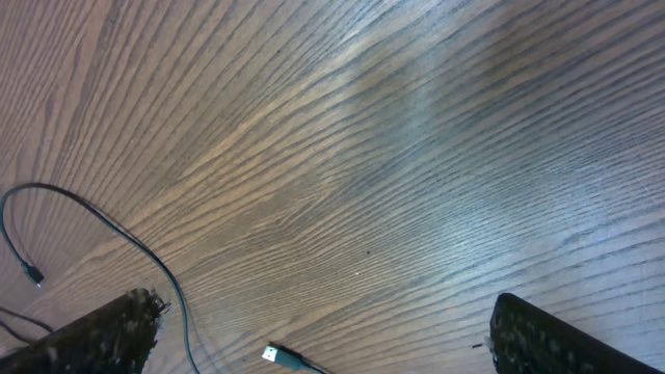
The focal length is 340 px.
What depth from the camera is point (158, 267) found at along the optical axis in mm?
353

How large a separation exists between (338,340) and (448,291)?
122 millimetres

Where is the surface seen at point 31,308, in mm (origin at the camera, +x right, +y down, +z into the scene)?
(-472, 194, 529)

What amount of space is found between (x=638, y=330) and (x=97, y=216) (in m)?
0.458

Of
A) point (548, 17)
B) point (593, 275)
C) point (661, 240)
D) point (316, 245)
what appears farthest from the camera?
point (316, 245)

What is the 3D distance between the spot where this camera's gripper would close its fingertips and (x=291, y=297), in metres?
0.221

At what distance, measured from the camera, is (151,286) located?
374 millimetres

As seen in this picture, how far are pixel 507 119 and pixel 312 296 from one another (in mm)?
207

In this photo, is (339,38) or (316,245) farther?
(316,245)

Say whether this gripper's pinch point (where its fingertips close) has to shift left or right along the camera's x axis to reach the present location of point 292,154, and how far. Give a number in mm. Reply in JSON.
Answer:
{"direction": "left", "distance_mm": 25}

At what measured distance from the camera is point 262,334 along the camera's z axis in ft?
1.136

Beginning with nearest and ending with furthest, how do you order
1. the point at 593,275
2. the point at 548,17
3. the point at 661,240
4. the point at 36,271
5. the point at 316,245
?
1. the point at 548,17
2. the point at 661,240
3. the point at 593,275
4. the point at 316,245
5. the point at 36,271

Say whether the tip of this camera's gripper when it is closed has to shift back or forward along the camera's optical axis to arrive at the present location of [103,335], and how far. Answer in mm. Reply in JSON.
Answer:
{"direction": "back", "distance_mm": 26}

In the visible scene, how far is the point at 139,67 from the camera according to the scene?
239 millimetres

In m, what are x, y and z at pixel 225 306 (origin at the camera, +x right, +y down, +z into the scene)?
(-0.107, 0.125, 0.346)

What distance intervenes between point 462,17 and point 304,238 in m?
0.180

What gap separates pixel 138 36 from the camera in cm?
22.8

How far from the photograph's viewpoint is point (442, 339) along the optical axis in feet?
0.876

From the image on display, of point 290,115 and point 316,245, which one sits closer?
point 290,115

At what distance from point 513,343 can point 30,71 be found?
0.379 metres

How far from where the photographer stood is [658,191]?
169 millimetres

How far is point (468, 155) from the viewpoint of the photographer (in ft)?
0.629

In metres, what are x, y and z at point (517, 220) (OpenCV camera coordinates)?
(0.113, 0.021, 0.200)

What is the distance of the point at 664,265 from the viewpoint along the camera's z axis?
0.606 ft

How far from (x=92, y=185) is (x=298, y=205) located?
0.219 metres

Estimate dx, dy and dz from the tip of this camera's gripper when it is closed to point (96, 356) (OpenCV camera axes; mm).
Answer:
(-47, -1, -28)

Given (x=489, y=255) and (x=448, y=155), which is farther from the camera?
(x=489, y=255)
